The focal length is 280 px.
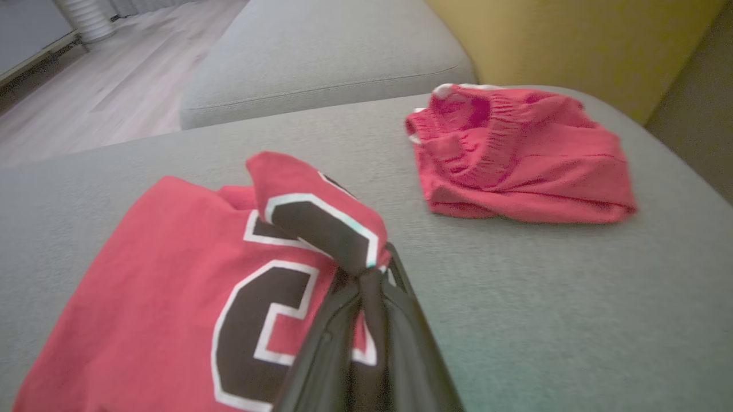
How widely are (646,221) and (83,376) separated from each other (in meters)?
0.34

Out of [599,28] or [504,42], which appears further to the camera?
[504,42]

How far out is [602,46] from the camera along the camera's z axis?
1.255 feet

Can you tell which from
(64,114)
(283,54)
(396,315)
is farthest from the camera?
(64,114)

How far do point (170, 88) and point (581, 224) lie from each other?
70.87 inches

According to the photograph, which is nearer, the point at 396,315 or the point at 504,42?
the point at 396,315

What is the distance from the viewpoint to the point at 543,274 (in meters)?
0.18

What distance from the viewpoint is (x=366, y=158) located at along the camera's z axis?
25.9cm

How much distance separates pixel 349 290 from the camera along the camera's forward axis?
0.08 m

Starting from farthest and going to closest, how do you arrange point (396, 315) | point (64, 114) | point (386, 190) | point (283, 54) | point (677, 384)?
point (64, 114)
point (283, 54)
point (386, 190)
point (677, 384)
point (396, 315)

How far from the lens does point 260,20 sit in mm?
652

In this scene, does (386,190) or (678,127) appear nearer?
(386,190)

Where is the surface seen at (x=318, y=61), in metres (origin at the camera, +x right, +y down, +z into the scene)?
(-0.084, -0.289, 0.484)

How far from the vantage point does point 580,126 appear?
8.12 inches

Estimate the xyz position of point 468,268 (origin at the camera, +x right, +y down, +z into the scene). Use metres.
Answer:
(0.065, 0.026, 0.182)

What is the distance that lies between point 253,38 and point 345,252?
0.67 m

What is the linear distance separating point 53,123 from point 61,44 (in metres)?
1.18

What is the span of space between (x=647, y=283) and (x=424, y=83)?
41.5 cm

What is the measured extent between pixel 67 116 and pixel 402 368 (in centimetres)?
211.7

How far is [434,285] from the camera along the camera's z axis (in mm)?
177

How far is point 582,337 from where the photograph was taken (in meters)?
0.15

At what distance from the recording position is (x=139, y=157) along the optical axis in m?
0.31

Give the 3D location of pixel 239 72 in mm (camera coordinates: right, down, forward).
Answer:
(-226, -276, 493)
